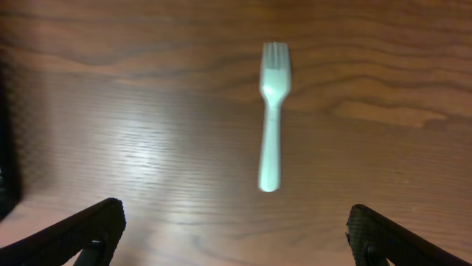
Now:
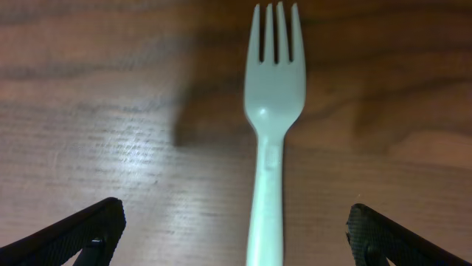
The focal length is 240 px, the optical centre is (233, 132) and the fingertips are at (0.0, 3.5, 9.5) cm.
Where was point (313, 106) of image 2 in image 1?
[294, 88]
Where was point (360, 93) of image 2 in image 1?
[316, 82]
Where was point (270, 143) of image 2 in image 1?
[273, 106]
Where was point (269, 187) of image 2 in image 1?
[272, 130]
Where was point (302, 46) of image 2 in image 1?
[288, 62]
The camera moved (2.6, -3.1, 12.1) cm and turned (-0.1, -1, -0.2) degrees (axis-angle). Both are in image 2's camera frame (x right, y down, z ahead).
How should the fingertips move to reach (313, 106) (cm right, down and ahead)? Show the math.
In image 1: (294, 88)
Lens distortion: small
With the camera's turn undone = (294, 88) rotated by (0.1, 1, 0.2) degrees = (299, 88)
Shift in y = 88 − 106 = -18 px
Pixels from centre = 88 − 132 = -44 px
Depth = (focal length × move down − pixels from centre × move ahead) ÷ shift = (240 × (-3.1) − (-44) × 12.1) ÷ (-18) = (-744 − (-532.4)) ÷ (-18) = -211.6 ÷ (-18) = 11.8 cm
Right of the camera = (x − centre x) × depth ÷ focal length = (313 − 233) × 11.8 ÷ 240 = 3.9 cm
Down from the camera = (y − centre y) × depth ÷ focal length = (106 − 132) × 11.8 ÷ 240 = -1.3 cm
Offset = (right, down, depth) − fingertips = (3.9, -1.3, 11.8) − (0.0, 3.5, 9.5) = (3.9, -4.8, 2.3) cm
Between the fingers? no
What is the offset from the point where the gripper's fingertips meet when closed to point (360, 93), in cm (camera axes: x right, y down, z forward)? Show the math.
In image 1: (316, 82)
Lens distortion: small
With the camera's turn undone = (316, 82) rotated by (0.1, 1, 0.2) degrees = (321, 82)
Shift in x = 321 − 360 = -39 px
Pixels from centre = 321 − 233 = 88 px
Depth = (focal length × move right − pixels from centre × move ahead) ÷ shift = (240 × 2.6 − 88 × 12.1) ÷ (-39) = (624 − 1064.8) ÷ (-39) = -440.8 ÷ (-39) = 11.3 cm
Right of the camera = (x − centre x) × depth ÷ focal length = (360 − 233) × 11.3 ÷ 240 = 6.0 cm
Down from the camera = (y − centre y) × depth ÷ focal length = (93 − 132) × 11.3 ÷ 240 = -1.8 cm
Offset = (right, down, depth) − fingertips = (6.0, -1.8, 11.3) − (0.0, 3.5, 9.5) = (6.0, -5.3, 1.8) cm
Between the fingers? no
